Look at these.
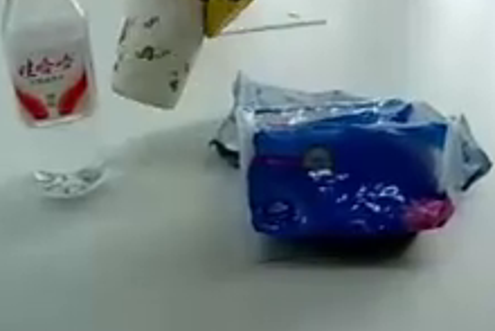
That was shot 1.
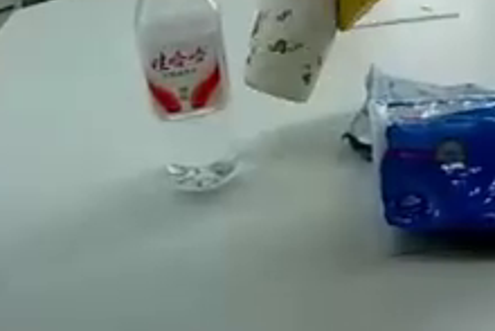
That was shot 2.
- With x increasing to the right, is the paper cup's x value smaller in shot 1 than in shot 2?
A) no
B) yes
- B
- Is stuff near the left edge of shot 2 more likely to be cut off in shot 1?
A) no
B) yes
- B
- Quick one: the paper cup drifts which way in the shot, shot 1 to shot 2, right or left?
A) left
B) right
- B
